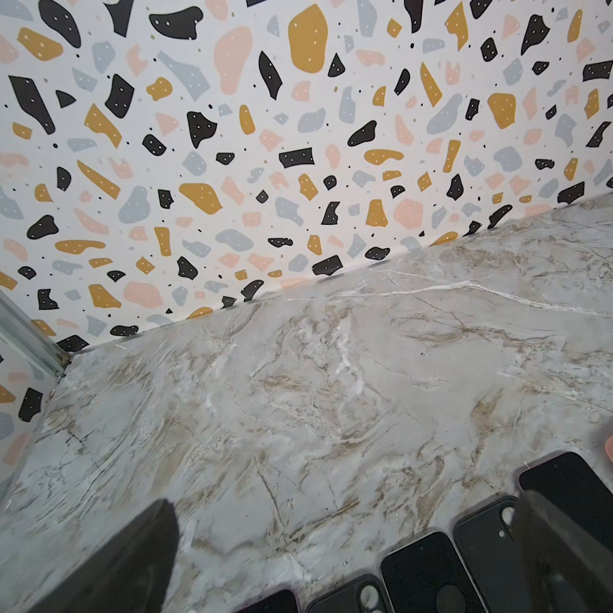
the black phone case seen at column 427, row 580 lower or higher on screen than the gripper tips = lower
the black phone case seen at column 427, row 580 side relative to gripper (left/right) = right
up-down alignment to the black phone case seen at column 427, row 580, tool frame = 0.23 meters down
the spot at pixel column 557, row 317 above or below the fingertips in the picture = above
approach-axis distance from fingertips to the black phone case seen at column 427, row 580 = 0.11 meters
